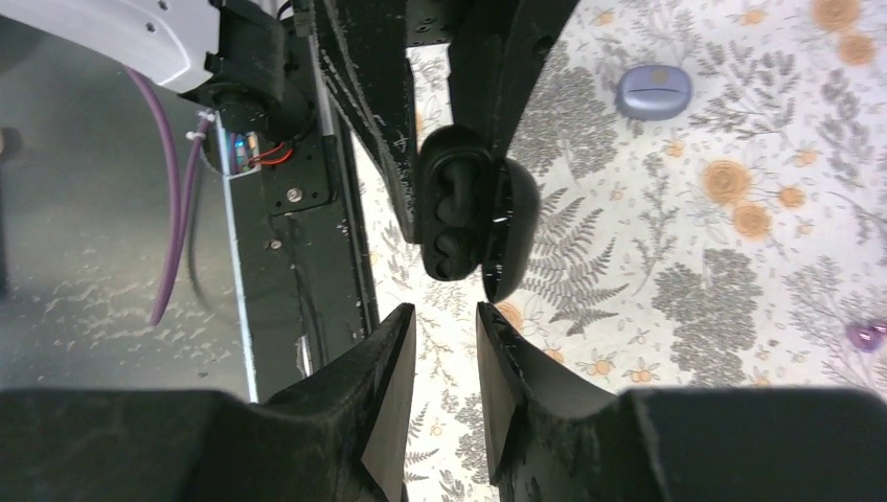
Input: The lavender-grey oval case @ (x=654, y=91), left of the hand or right of it?
Output: right
Input: 58 cm forward along the gripper axis — would that still leave it short of the lavender-grey oval case? (yes/no)
Output: no
